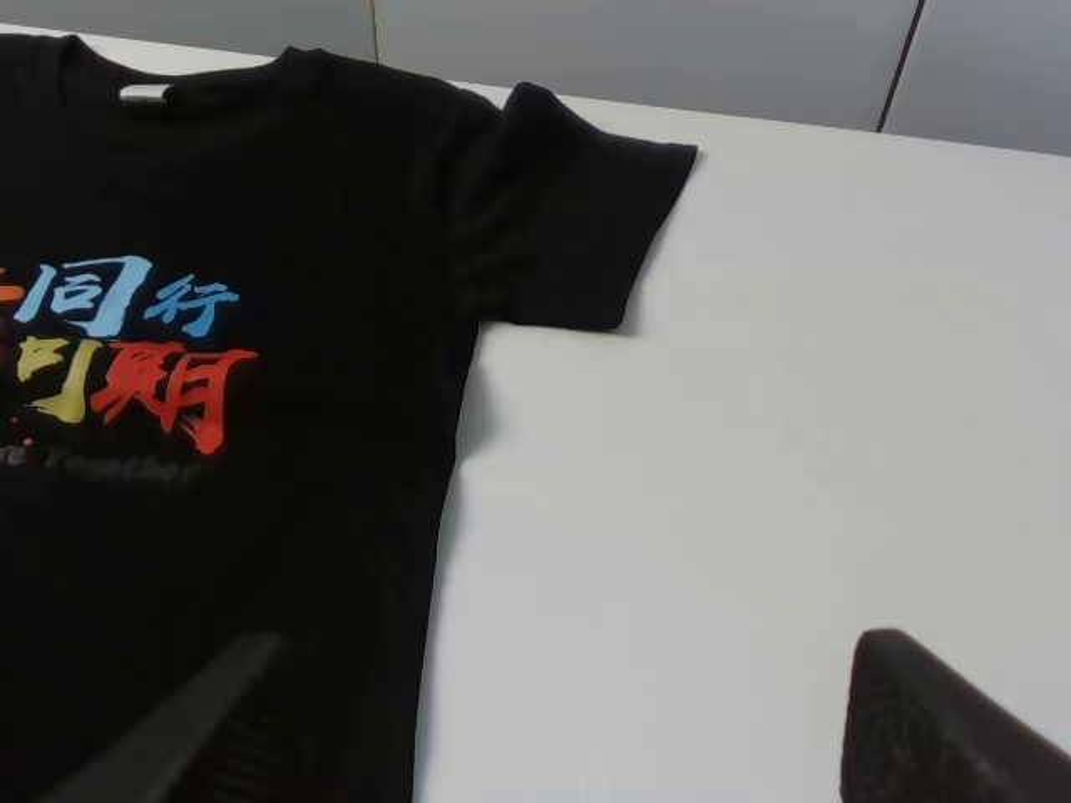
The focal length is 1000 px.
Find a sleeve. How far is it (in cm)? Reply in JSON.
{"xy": [553, 204], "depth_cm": 58.0}
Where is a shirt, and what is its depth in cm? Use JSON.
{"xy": [258, 260], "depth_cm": 53.4}
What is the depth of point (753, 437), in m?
0.48
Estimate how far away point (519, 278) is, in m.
0.54
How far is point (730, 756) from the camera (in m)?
0.38
